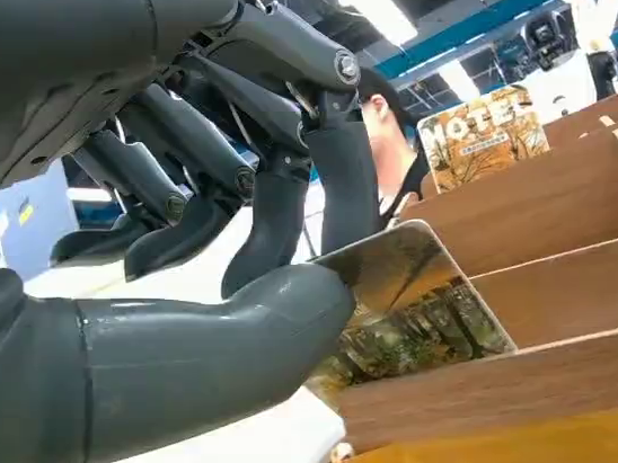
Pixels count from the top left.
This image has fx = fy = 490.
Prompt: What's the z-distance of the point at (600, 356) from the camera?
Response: 8.8 centimeters

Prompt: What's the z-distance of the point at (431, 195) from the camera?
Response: 20.7 centimeters

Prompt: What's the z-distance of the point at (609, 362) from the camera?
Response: 8.8 centimeters

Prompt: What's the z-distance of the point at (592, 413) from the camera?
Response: 9.3 centimeters

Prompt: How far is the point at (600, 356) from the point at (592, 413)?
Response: 1.4 centimeters

